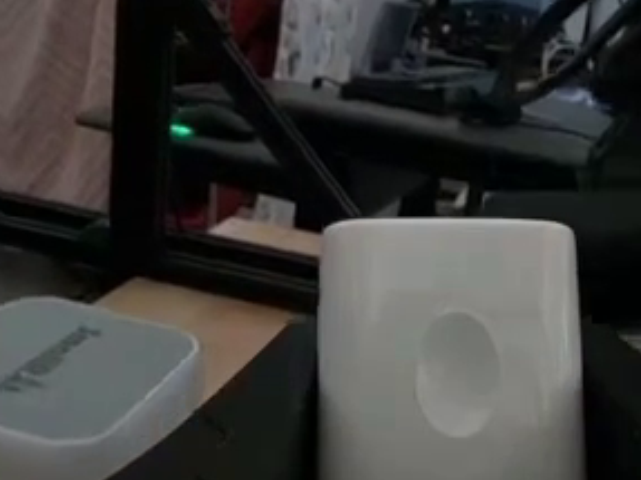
I wonder if pixel (x=333, y=362) is further away from the camera than pixel (x=45, y=141).
no

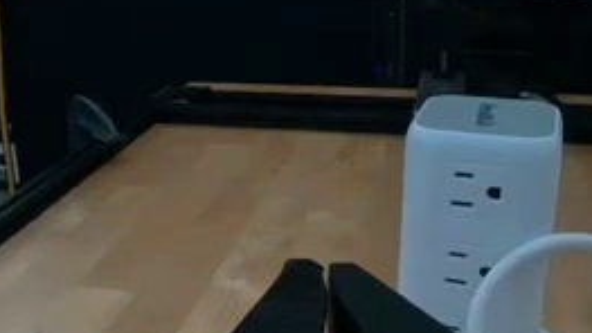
I wonder if pixel (x=196, y=257) is further away from the camera than pixel (x=28, y=129).
no

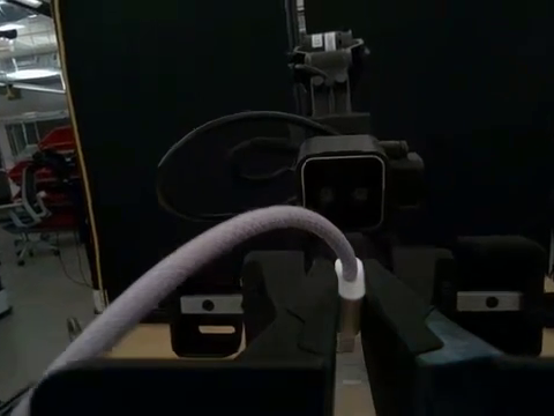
I wonder if pixel (x=181, y=41) is further away from the camera than pixel (x=54, y=338).
no

